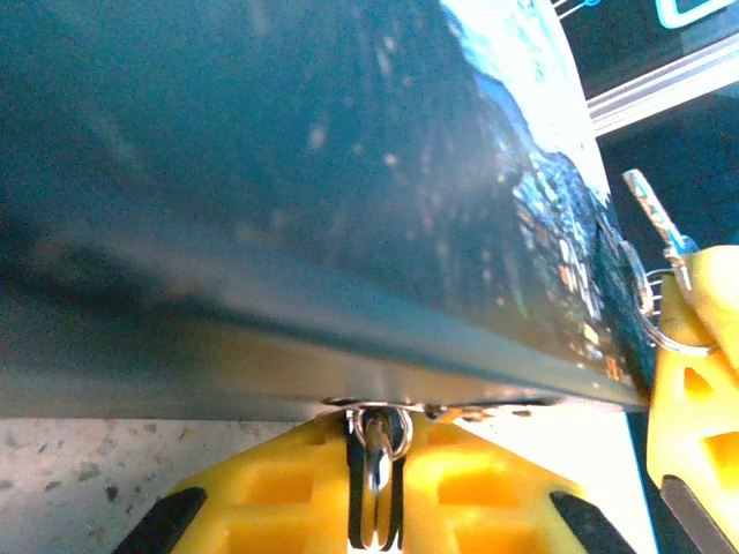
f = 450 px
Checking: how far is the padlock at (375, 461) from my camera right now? 6.7 cm or so.
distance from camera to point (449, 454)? About 7.4 cm.
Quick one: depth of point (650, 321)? Looks like 8.0 cm.
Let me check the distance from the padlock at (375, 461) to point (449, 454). About 1.4 cm, straight-line.
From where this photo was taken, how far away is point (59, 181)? I'd estimate 2.8 cm.
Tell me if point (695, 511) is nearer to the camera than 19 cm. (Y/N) Y
